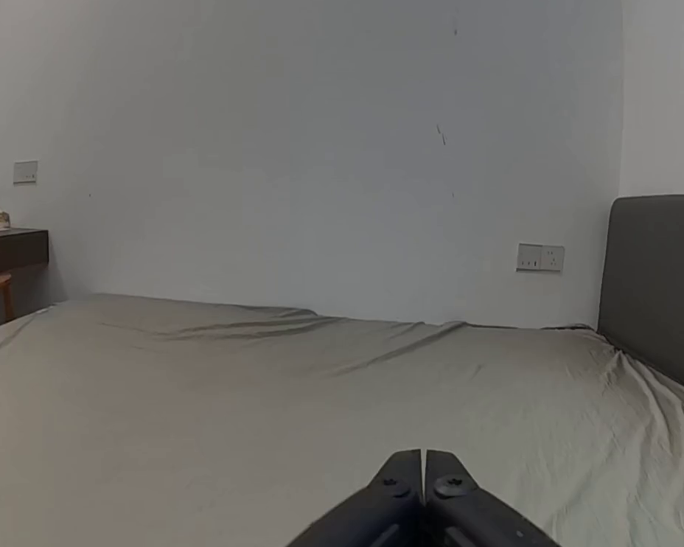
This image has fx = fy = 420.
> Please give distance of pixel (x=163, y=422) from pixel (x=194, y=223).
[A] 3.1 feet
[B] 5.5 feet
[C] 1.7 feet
[A]
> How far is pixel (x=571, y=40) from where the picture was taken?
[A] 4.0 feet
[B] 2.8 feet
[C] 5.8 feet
[A]
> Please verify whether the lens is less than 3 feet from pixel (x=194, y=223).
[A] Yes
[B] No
[B]
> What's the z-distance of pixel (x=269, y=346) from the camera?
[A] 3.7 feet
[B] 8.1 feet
[A]
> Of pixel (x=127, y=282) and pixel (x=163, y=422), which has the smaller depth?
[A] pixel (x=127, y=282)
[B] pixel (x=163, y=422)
[B]
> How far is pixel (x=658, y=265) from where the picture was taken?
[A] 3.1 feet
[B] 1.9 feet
[A]
